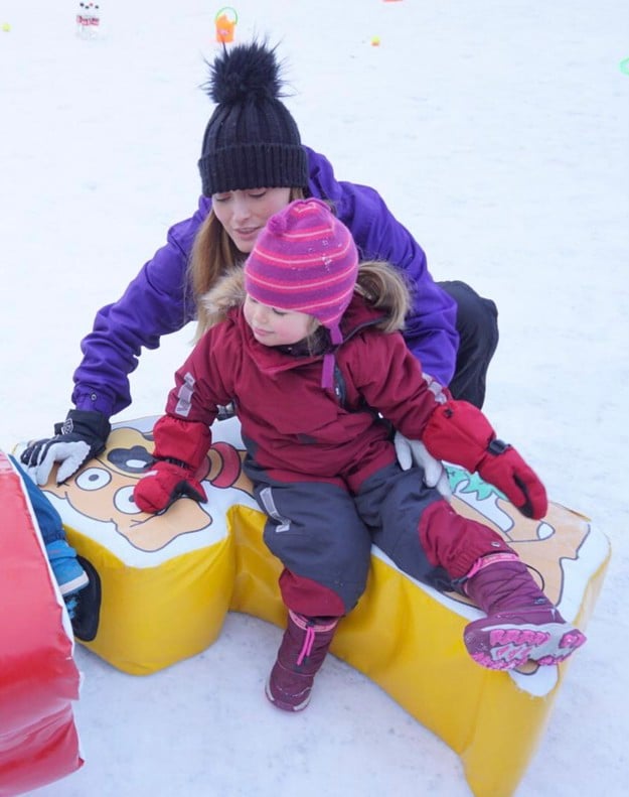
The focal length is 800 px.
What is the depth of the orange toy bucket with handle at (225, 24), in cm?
639.1
